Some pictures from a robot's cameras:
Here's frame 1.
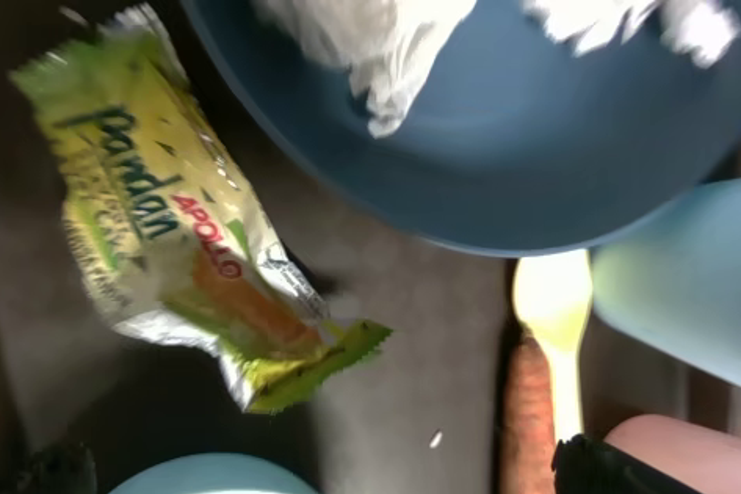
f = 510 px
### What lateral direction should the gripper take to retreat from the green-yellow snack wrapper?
right

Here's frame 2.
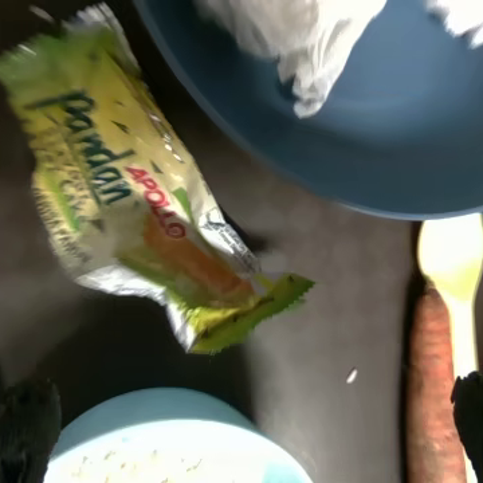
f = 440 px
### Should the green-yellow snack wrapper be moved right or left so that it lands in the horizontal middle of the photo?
right

